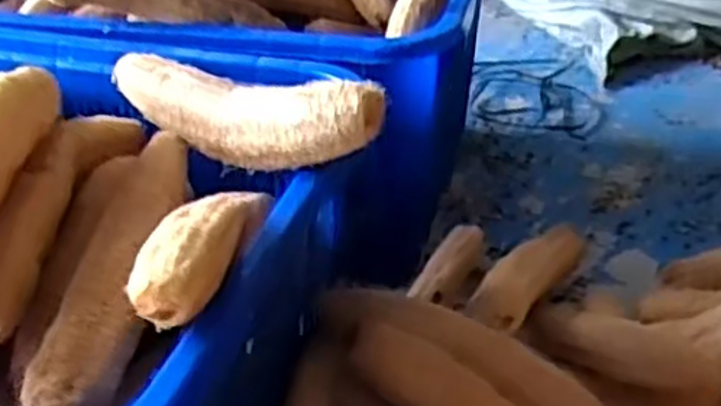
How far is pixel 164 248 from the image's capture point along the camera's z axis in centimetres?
64.5

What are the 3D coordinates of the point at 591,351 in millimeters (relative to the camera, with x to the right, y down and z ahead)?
(262, 168, 1040)

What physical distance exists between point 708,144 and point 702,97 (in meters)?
0.174

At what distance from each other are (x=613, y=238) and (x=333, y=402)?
612 millimetres

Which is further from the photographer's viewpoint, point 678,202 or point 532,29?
point 532,29

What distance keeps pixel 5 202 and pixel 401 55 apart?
1.711 ft

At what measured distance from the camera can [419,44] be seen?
43.05 inches

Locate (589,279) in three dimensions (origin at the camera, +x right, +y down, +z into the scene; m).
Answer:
(0.326, 0.108, 1.306)

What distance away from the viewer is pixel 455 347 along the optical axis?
0.918 m

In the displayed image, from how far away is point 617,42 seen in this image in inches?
70.35

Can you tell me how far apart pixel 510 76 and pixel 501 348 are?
3.271ft

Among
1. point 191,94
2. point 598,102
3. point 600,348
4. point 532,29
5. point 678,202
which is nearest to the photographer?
point 191,94

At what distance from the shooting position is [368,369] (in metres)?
0.899

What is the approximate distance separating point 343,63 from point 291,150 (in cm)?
28.0

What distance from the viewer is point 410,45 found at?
1.089 m

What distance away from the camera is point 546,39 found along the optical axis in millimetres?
1961

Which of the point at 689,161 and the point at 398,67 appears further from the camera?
the point at 689,161

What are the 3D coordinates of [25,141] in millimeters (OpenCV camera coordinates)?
(-287, -53, 777)

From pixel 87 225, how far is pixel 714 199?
1.046 m

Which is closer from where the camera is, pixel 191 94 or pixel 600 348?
pixel 191 94

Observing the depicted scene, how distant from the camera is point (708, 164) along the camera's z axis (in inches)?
61.07

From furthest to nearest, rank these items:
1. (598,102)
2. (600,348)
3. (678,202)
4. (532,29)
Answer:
1. (532,29)
2. (598,102)
3. (678,202)
4. (600,348)

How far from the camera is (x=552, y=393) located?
0.944 m
